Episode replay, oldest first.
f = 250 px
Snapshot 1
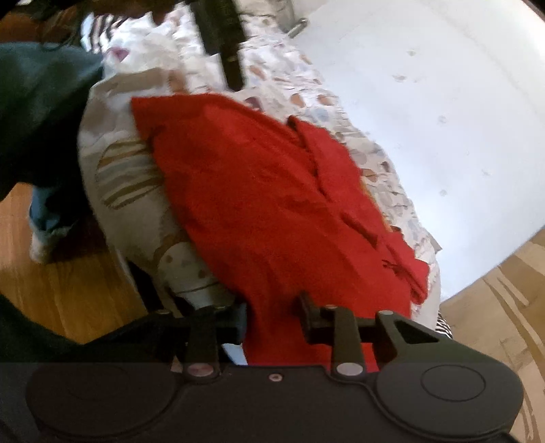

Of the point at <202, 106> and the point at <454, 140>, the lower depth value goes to the point at <202, 106>.
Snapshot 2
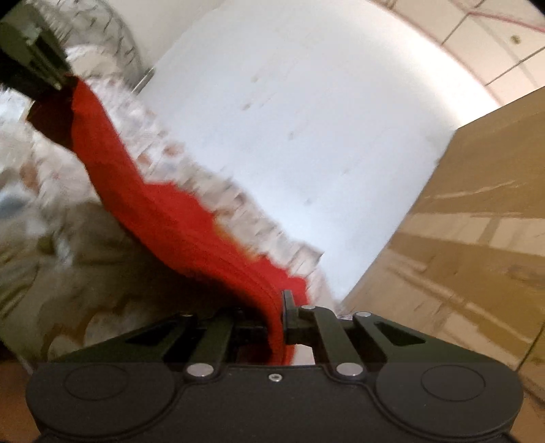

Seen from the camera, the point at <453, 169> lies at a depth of 1.319 meters.
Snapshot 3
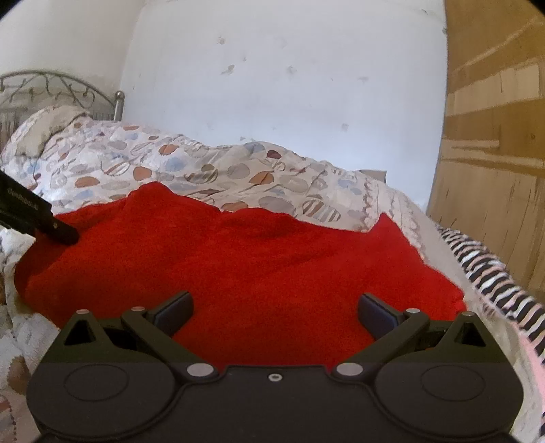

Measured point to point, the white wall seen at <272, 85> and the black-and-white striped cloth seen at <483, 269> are 1.440 meters apart.
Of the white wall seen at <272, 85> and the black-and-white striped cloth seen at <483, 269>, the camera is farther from the white wall.
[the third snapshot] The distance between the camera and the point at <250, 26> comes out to 1.245 meters.
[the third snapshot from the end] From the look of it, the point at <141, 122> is 0.208 meters from the camera.
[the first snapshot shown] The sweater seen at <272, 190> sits 0.203 meters from the camera.
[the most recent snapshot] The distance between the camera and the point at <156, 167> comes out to 0.594 meters.
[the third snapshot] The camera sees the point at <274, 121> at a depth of 1.427 meters.
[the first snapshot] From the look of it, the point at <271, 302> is 0.138 meters from the camera.
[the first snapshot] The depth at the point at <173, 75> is 0.279 meters.
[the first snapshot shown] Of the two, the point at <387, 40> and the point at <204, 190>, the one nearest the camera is the point at <204, 190>.
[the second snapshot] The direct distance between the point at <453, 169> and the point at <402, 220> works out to 0.526 meters.
